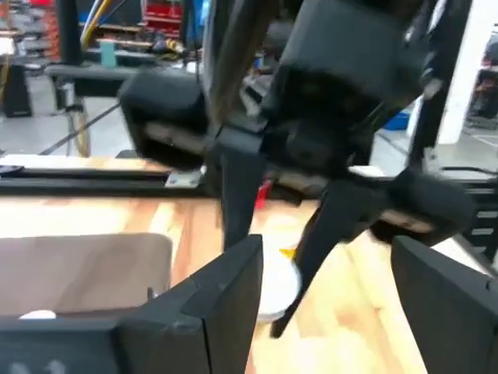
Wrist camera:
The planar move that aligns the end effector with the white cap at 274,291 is 2.0 centimeters to the left and 2.9 centimeters down.
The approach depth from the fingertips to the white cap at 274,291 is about 1.6 centimeters.
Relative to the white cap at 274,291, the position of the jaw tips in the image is higher.
